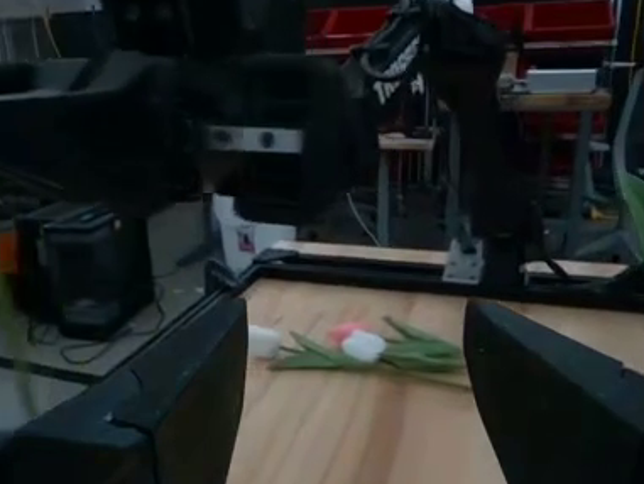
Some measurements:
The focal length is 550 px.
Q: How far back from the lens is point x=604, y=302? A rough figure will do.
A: roughly 0.73 meters
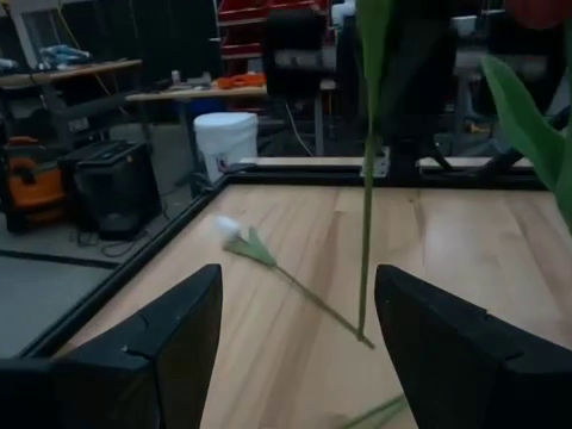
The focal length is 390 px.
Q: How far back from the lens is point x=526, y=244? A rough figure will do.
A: roughly 0.55 meters
